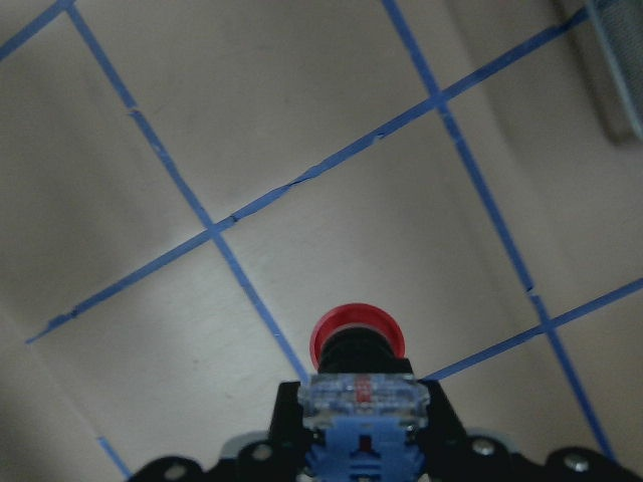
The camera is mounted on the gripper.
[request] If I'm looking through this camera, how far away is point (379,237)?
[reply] The camera is 44.0 centimeters from point (379,237).
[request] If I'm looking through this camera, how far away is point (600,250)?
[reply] The camera is 42.6 centimeters from point (600,250).
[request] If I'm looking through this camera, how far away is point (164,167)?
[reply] The camera is 43.9 centimeters from point (164,167).
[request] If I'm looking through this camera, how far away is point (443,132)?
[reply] The camera is 41.0 centimeters from point (443,132).
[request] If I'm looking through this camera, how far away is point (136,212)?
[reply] The camera is 45.3 centimeters from point (136,212).
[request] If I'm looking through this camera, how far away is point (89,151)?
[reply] The camera is 44.1 centimeters from point (89,151).
